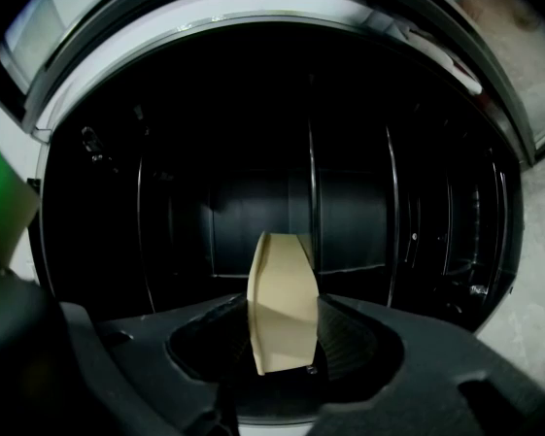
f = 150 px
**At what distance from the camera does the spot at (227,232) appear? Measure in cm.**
I'd say 35.3 cm.

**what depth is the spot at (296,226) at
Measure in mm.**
About 342 mm.

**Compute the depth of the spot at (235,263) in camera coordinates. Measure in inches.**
About 13.9 in.

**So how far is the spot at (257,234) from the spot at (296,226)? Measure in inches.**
About 3.7 in, straight-line.

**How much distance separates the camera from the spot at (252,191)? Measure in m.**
0.346 m, roughly.

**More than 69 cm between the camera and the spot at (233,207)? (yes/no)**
no

